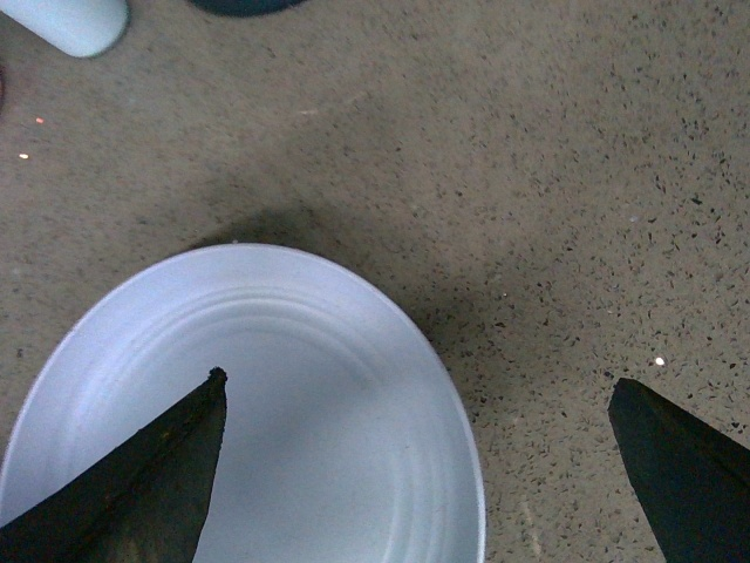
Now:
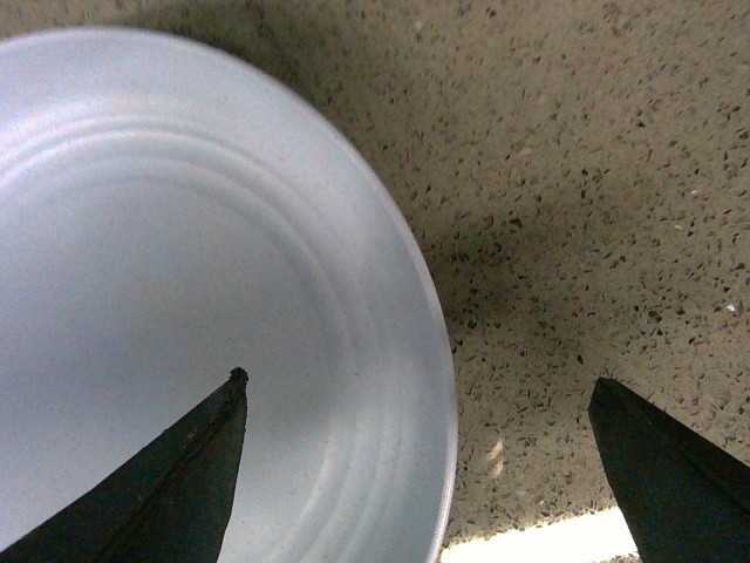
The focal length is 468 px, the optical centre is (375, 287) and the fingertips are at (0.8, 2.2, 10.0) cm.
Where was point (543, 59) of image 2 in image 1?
[497, 217]
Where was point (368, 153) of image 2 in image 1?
[394, 293]
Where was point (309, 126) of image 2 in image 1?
[343, 277]
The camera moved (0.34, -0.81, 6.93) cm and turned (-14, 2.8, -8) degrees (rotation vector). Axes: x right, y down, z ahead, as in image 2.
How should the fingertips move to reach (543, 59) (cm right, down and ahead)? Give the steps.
Same point in image 1: (497, 217)
Lens distortion: small
With the camera's turn undone = (497, 217) rotated by (14, -2.8, 8) degrees = (497, 113)
Parallax in y = 113 - 59 = 54 px
Pixels from centre = 113 - 287 = -174 px
Depth = (focal length × move down - pixels from centre × move ahead) / parallax = (468 × (-0.81) - (-174) × 6.93) / 54 = (-379.08 - (-1205.82)) / 54 = 826.74 / 54 = 15.3 cm
Right of the camera = (x - centre x) × depth / focal length = (543 - 375) × 15.3 / 468 = 5.5 cm
Down from the camera = (y - centre y) × depth / focal length = (59 - 287) × 15.3 / 468 = -7.5 cm
From the fingertips = (right, down, depth) - fingertips = (5.5, -7.5, 15.3) - (0.8, 2.2, 10.0) = (4.7, -9.7, 5.3) cm
If I closed now, would that point be between the fingertips? no
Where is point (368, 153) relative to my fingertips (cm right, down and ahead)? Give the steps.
Same point in image 1: (394, 293)
Lens distortion: small
With the camera's turn undone = (394, 293) rotated by (14, -2.8, 8) degrees = (378, 178)
Parallax in y = 178 - 153 = 25 px
Pixels from centre = 178 - 287 = -109 px
Depth = (focal length × move down - pixels from centre × move ahead) / parallax = (468 × (-0.81) - (-109) × 6.93) / 25 = (-379.08 - (-755.37)) / 25 = 376.29 / 25 = 15.1 cm
Right of the camera = (x - centre x) × depth / focal length = (368 - 375) × 15.1 / 468 = -0.2 cm
Down from the camera = (y - centre y) × depth / focal length = (153 - 287) × 15.1 / 468 = -4.3 cm
From the fingertips = (right, down, depth) - fingertips = (-0.2, -4.3, 15.1) - (0.8, 2.2, 10.0) = (-1.0, -6.5, 5.1) cm
If I closed now, would that point be between the fingertips? no
